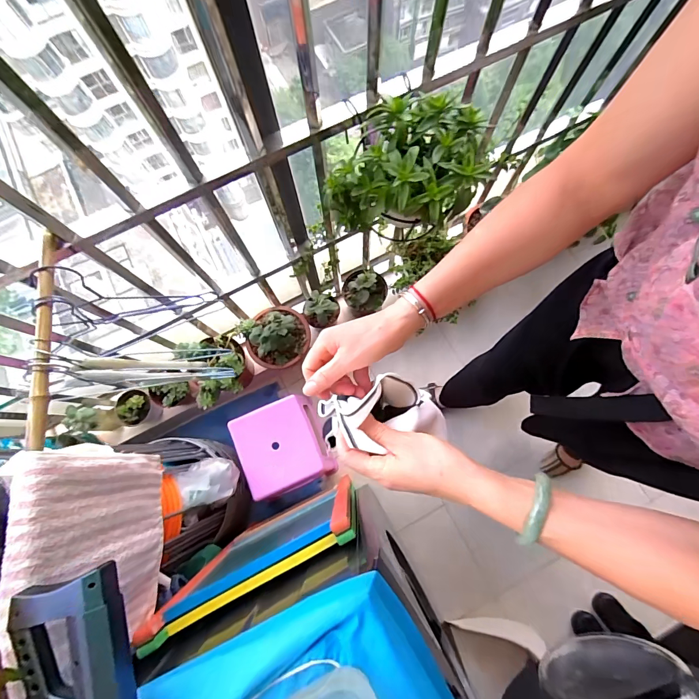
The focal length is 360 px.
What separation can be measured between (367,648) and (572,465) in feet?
3.44

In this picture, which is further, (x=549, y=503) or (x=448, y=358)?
(x=448, y=358)

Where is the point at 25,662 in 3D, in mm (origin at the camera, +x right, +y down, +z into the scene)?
(-298, 288, 330)

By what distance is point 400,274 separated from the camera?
3.740ft

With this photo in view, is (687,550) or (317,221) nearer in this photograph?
(687,550)

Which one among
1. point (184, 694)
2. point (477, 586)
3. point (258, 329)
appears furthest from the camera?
point (477, 586)

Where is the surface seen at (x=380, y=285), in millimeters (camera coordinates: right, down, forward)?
(98, -204, 1139)

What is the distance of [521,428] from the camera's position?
3.769 feet

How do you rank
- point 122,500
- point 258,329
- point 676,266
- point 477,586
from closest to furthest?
point 676,266 < point 122,500 < point 258,329 < point 477,586

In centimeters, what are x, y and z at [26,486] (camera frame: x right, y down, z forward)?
(-37.3, 15.8, 41.4)

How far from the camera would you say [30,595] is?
34.0 centimetres

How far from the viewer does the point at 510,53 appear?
61.5cm

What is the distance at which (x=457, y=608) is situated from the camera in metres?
1.09

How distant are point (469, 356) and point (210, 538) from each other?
0.95m

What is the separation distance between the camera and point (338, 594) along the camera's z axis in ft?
1.35

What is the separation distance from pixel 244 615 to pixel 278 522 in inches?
13.86

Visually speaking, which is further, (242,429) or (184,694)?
(242,429)

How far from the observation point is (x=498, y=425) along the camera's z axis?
1.17 m

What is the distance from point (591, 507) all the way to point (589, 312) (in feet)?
0.85

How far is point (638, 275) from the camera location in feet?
1.13

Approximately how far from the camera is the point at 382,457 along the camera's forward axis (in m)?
0.35

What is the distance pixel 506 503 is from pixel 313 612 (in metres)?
0.26

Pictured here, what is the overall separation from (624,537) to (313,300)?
897mm
